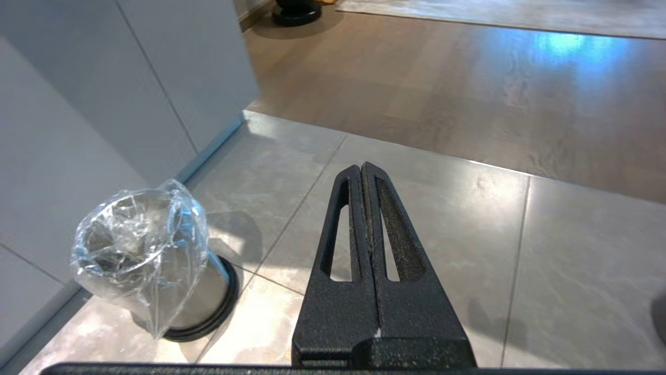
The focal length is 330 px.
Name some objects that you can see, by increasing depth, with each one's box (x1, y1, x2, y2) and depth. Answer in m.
- clear plastic bag: [71, 180, 208, 339], 0.642 m
- metal trash can: [163, 254, 239, 342], 0.748 m
- black round base: [163, 256, 239, 342], 0.776 m

